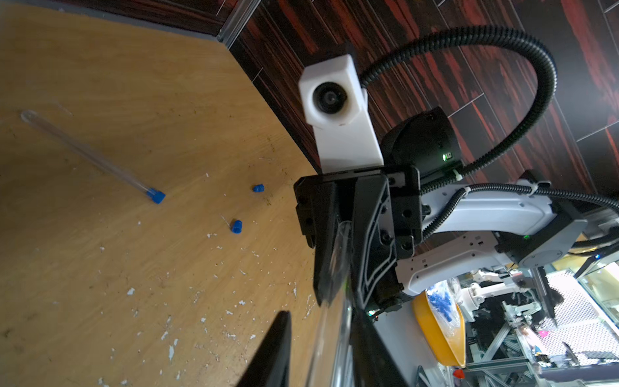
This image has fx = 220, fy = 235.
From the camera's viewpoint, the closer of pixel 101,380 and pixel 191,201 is pixel 101,380.
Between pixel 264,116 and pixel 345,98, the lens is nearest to pixel 345,98.
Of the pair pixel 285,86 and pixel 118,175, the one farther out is pixel 285,86.
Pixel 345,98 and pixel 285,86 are sixty-four centimetres apart.
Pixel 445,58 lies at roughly fifty-four centimetres from the camera.
